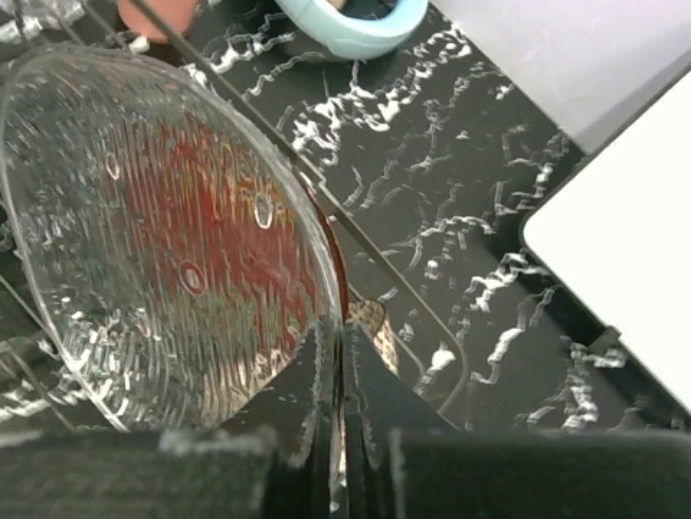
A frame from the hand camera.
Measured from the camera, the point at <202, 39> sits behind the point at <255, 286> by 33.8 centimeters.
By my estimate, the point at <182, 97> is 15.5 centimeters from the camera.
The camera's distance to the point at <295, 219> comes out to 14.7 centimeters.
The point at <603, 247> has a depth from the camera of 51.1 centimeters.
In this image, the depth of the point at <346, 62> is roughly 56.5 centimeters.
